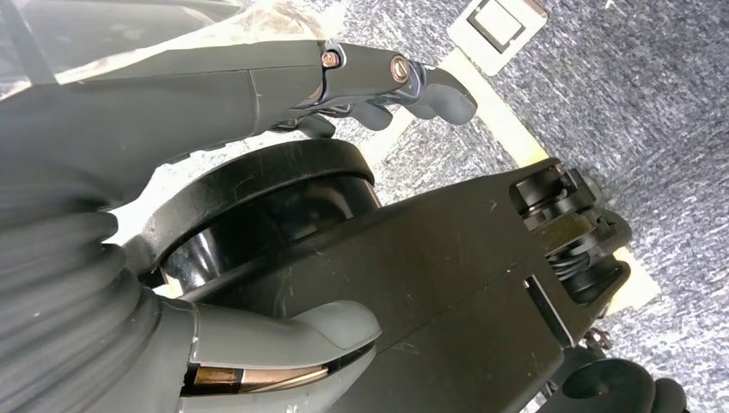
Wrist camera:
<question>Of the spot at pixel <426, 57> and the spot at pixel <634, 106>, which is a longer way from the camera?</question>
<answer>The spot at pixel <426, 57>.</answer>
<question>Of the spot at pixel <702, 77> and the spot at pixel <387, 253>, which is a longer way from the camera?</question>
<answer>The spot at pixel <702, 77>.</answer>
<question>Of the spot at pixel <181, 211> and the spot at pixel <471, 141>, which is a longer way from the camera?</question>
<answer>The spot at pixel <471, 141>.</answer>
